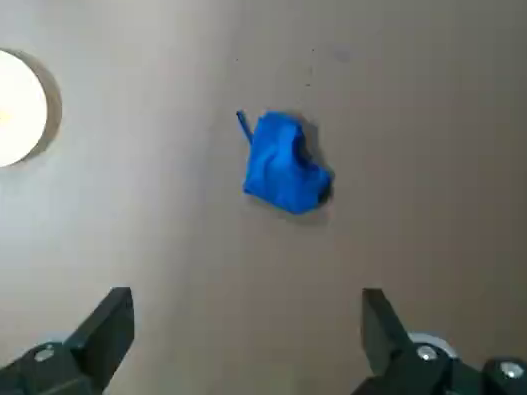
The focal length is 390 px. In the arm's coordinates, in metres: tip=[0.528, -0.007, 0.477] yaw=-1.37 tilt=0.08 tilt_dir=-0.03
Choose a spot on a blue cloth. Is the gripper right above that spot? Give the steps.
Blue cloth: at (291, 182)
Spot straight below the gripper: (261, 180)
Gap right in the image ≈ 0.045 m
Gap up in the image ≈ -0.003 m
Image right, in the arm's axes = (cos(yaw), sin(yaw)) = (cos(-1.37), sin(-1.37)) = (0.199, -0.980)
Image up, in the arm's axes = (-sin(yaw), cos(yaw)) = (0.980, 0.199)
Move = gap right × image right + gap up × image up = 0.045 × (0.199, -0.980) + (-0.003) × (0.980, 0.199) = (0.006, -0.045) m
Target = tip + move = (0.528, -0.007) + (0.006, -0.045) = (0.534, -0.052) m
Distance to move = √(0.006² + (-0.045)²) = 0.045 m
Lined up (within 0.02 m)? 0.045 ≥ 0.02, so no
